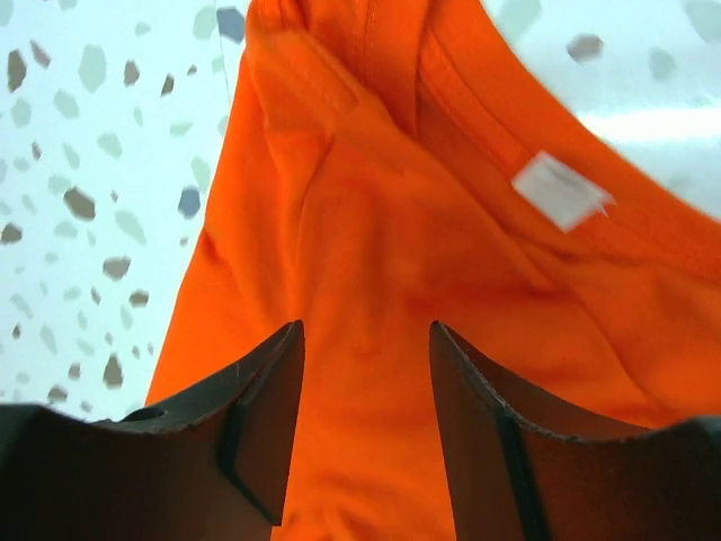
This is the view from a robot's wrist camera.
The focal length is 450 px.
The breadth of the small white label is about 1.8 centimetres.
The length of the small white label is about 2.9 centimetres.
